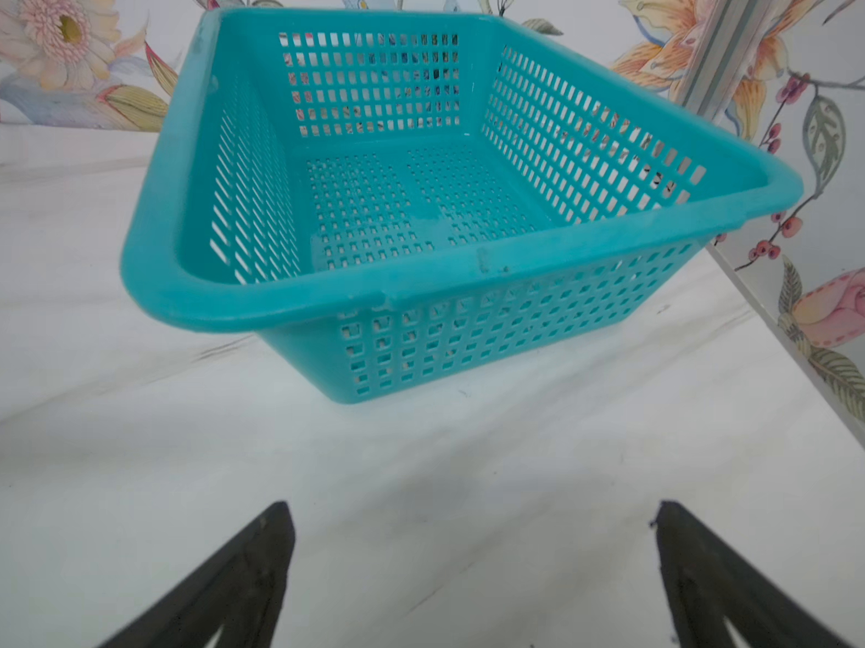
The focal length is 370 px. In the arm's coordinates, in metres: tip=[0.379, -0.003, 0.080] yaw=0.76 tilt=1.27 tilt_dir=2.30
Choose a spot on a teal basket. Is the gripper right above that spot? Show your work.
Teal basket: at (421, 197)
Going straight down, the gripper lands at: (459, 592)
Error right in the image ~ -0.043 m
Error up in the image ~ 0.264 m
Image right, in the arm's axes = (cos(yaw), sin(yaw)) = (cos(0.76), sin(0.76)) = (0.725, 0.689)
Image up, in the arm's axes = (-sin(yaw), cos(yaw)) = (-0.689, 0.725)
Move = error right * image right + error up * image up = -0.043 * (0.725, 0.689) + 0.264 * (-0.689, 0.725) = (-0.213, 0.162) m
Target = tip + move = (0.379, -0.003) + (-0.213, 0.162) = (0.166, 0.159) m
Length of the move = sqrt((-0.213)**2 + 0.162**2) = 0.268 m
Lined up (within 0.02 m)? 0.268 >= 0.02, so no
